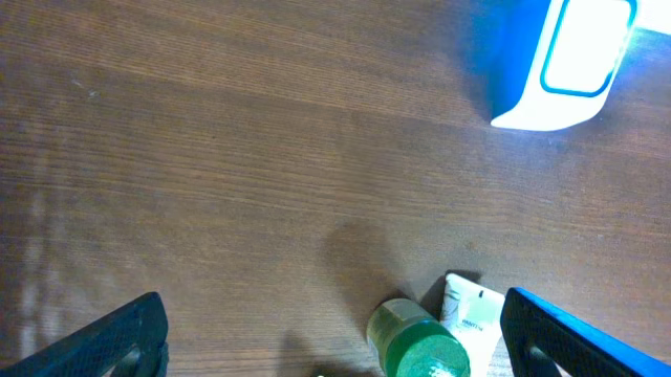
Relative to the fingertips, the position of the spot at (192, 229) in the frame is higher.
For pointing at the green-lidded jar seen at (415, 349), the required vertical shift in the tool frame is down.
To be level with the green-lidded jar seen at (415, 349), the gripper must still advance 11.6 centimeters.
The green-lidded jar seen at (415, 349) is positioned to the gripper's right.
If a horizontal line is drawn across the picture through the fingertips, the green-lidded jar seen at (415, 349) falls below it.
